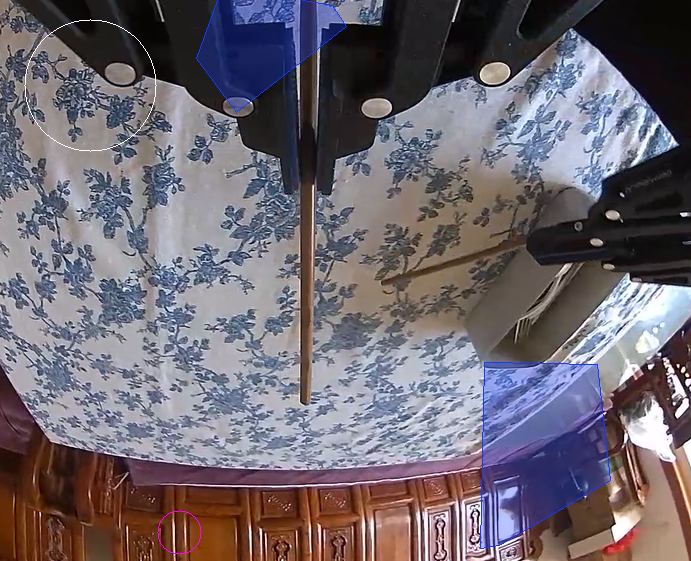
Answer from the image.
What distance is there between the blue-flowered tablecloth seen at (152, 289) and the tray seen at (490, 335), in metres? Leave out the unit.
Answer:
0.33
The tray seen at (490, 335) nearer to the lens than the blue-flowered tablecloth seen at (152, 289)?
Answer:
No.
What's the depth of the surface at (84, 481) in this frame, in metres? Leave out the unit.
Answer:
0.55
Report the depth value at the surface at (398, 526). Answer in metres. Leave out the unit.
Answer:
1.32
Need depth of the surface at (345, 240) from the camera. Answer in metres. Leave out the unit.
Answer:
0.30
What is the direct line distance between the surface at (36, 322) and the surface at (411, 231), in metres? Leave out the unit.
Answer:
0.39
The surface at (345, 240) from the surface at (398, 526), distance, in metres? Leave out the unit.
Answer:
1.49
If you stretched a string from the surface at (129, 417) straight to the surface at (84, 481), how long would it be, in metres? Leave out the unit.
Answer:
0.31
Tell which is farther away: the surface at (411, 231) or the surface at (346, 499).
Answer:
surface at (346, 499)
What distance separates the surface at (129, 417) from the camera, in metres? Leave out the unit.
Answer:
0.46
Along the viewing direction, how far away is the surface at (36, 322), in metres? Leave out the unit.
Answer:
0.30
